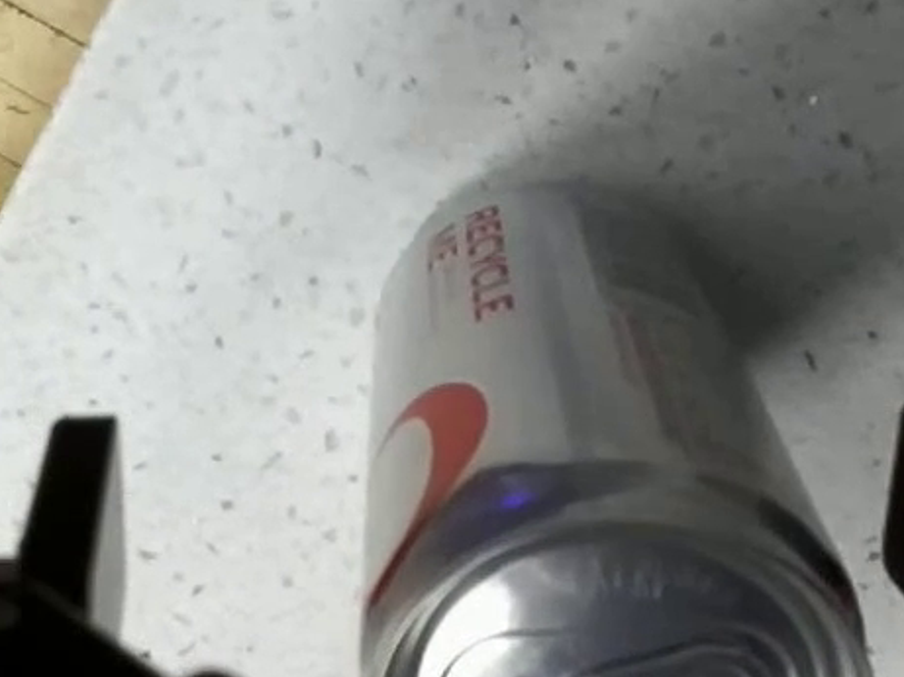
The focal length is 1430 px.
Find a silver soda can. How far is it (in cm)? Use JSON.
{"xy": [612, 617], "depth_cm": 15.3}
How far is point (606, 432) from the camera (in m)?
0.160
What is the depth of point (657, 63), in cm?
23.2
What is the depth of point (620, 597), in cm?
15.2
